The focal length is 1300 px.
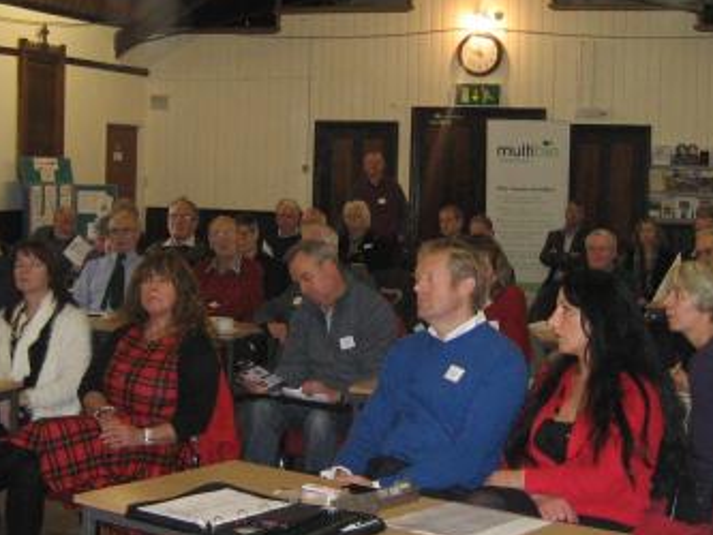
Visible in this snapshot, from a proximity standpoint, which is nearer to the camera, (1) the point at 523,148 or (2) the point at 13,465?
(2) the point at 13,465

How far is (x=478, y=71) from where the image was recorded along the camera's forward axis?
47.1 feet

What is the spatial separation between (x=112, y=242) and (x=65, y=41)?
642cm

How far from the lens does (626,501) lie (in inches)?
136

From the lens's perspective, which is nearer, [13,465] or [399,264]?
[13,465]

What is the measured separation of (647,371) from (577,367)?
242 mm

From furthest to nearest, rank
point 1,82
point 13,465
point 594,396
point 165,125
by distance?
point 165,125 > point 1,82 > point 13,465 > point 594,396

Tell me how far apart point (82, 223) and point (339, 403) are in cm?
834

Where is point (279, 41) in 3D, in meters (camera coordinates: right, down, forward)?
(-0.90, -2.63, 15.02)

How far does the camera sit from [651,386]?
3540mm

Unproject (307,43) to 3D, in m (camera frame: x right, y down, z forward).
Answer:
(-0.57, -2.59, 14.94)

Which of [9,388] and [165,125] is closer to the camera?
[9,388]

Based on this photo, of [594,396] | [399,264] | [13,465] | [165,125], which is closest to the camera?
[594,396]

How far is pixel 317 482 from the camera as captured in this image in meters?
3.53

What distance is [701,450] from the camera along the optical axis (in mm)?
3689

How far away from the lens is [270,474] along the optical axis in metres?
3.71

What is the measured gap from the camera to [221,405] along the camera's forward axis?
4504 mm

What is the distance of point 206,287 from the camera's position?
7.37m

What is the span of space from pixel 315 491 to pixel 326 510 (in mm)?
131

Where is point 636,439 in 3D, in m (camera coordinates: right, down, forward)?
(0.74, 0.45, 3.48)

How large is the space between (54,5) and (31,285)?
8.44 m

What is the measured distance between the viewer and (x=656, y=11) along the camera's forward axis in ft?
45.3

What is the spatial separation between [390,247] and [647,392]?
638 centimetres
